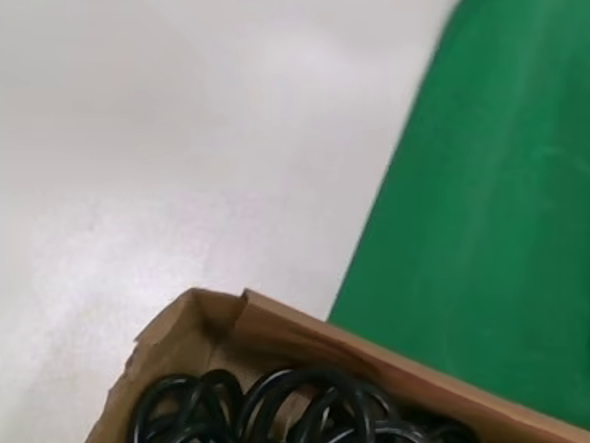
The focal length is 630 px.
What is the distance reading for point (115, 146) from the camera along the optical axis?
0.33m

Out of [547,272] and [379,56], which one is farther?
[379,56]

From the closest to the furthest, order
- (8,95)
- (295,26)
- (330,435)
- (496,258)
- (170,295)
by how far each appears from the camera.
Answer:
(330,435) < (170,295) < (8,95) < (496,258) < (295,26)

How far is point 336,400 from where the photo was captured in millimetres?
266

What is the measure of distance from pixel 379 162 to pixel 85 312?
0.595ft

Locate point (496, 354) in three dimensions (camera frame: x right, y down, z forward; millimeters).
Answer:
(108, 71, 326)

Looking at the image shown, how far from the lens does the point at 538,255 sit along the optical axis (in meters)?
0.36

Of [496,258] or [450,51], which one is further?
[450,51]

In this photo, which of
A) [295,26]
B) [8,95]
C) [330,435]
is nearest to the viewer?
[330,435]

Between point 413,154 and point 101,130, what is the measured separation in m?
0.17

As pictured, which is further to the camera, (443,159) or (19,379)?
(443,159)

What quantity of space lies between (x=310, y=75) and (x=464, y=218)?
124 millimetres

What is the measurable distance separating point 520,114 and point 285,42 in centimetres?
15.4

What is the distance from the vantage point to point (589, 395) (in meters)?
0.33

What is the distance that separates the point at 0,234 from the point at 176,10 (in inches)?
6.41

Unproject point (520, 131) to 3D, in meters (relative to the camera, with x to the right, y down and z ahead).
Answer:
(0.143, -0.057, 0.394)

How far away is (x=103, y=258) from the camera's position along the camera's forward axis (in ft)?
1.00

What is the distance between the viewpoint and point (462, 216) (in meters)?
0.35

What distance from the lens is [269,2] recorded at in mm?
395

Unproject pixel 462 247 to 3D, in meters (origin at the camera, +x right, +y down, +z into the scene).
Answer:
(0.094, 0.014, 0.346)

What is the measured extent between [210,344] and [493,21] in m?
0.28

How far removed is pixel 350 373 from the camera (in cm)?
27.1

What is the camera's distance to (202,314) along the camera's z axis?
279mm
